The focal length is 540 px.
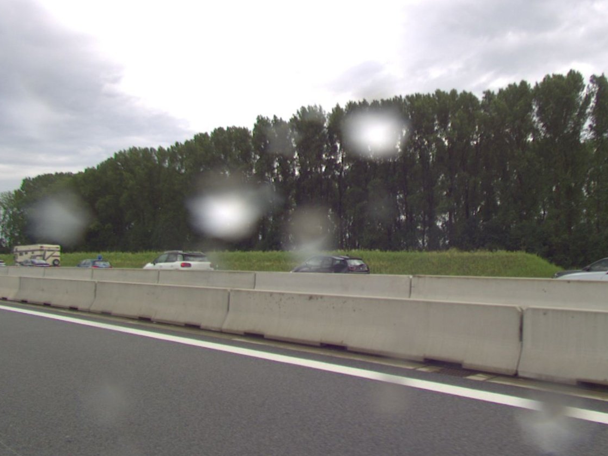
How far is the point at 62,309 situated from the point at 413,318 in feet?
40.0

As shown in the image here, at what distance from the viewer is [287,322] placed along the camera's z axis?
30.6 feet

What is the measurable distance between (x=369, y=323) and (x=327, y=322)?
0.88m

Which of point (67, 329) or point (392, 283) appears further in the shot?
point (392, 283)

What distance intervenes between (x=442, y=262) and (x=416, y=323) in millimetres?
45755

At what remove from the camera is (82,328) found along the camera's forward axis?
1219 cm

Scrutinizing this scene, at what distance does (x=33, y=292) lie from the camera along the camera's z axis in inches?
726

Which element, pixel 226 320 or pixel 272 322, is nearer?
pixel 272 322

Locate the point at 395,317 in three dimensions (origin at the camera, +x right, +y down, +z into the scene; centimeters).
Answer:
(131, 125, 767)

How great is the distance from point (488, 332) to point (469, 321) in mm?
331

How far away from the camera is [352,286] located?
14.2 m

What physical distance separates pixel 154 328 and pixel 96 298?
343cm

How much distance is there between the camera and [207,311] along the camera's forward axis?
11.2m

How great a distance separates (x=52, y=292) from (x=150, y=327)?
21.8 ft

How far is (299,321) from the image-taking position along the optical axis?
30.0ft

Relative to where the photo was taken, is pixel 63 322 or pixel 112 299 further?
pixel 112 299

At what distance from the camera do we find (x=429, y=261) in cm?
5317

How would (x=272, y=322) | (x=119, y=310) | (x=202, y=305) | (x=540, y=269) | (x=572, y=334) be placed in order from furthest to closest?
(x=540, y=269), (x=119, y=310), (x=202, y=305), (x=272, y=322), (x=572, y=334)

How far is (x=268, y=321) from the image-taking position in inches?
383

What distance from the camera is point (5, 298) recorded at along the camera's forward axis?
20040 millimetres

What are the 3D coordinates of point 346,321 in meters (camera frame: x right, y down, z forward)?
(0.68, 1.41, 8.36)

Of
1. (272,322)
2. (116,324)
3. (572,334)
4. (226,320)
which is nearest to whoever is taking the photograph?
(572,334)

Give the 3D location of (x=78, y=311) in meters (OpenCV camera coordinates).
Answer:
(-6.35, 2.33, 15.99)
